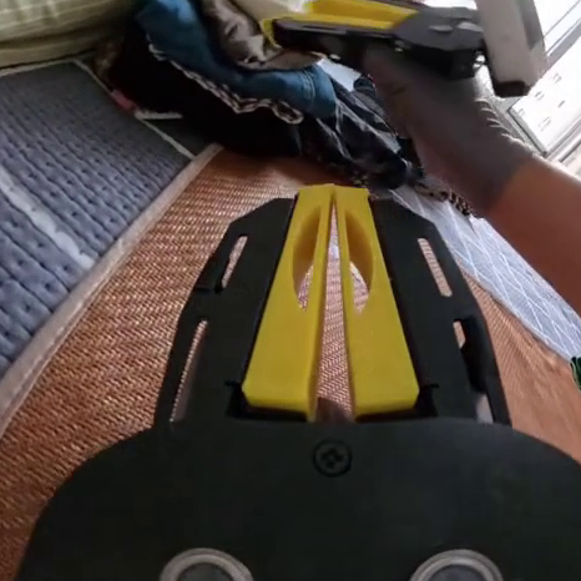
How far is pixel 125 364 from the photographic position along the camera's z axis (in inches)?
9.37

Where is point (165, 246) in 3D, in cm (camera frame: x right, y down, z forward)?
(-11.7, -3.6, 31.7)

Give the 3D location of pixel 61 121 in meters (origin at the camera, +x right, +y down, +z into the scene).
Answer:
(-0.246, -0.155, 0.297)

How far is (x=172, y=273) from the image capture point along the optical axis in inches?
12.15

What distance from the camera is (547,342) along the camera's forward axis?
3.546 feet

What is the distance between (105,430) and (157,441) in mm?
183

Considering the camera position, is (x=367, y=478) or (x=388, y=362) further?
(x=388, y=362)

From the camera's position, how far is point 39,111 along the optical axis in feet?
0.92

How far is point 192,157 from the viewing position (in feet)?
1.34

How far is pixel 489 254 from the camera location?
1244 millimetres

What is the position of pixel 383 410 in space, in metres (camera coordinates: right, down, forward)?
(0.018, 0.025, 0.069)

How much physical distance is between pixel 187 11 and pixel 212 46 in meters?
0.05

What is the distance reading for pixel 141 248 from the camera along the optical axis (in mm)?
298

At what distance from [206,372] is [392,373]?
0.126 feet

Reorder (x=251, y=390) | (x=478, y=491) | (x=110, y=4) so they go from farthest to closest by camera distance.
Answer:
(x=110, y=4) > (x=251, y=390) > (x=478, y=491)

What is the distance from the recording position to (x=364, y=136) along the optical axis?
0.61m

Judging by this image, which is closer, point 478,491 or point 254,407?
point 478,491

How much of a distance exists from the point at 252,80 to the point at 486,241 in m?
1.34

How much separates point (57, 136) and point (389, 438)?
0.38m

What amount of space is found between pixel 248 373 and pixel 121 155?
0.35 metres

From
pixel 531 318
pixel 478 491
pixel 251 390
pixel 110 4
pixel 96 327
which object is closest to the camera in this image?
pixel 478 491

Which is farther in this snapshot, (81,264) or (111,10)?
(111,10)

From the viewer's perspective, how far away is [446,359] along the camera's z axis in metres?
0.07
